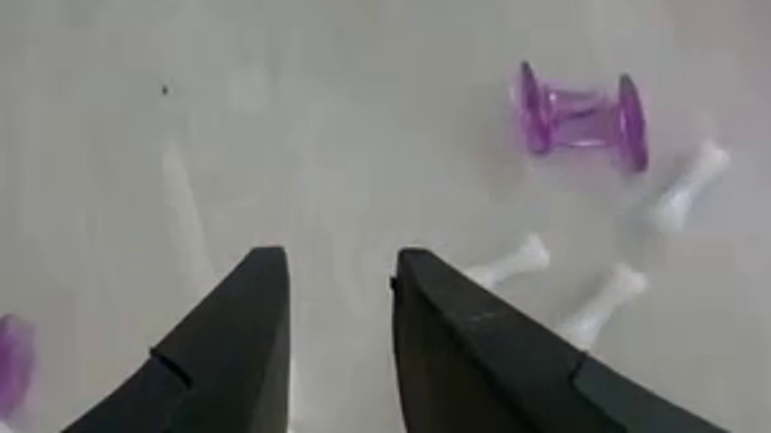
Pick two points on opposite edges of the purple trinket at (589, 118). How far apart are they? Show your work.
Real size ≈ 3.0 cm
Endpoints: (518, 109), (644, 125)
Size in pixels = √((644 - 518)² + (125 - 109)²) = 127 px
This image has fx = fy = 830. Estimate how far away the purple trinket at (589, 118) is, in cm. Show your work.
Depth = focal length × real size / size in pixels = 830 × 3.0 / 127 = 19.6 cm
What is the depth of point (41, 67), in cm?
23.3
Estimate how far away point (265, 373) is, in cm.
7.3
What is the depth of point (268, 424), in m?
0.08
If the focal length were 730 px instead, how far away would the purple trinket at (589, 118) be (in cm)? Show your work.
Depth = focal length × real size / size in pixels = 730 × 3.0 / 127 = 17.2 cm
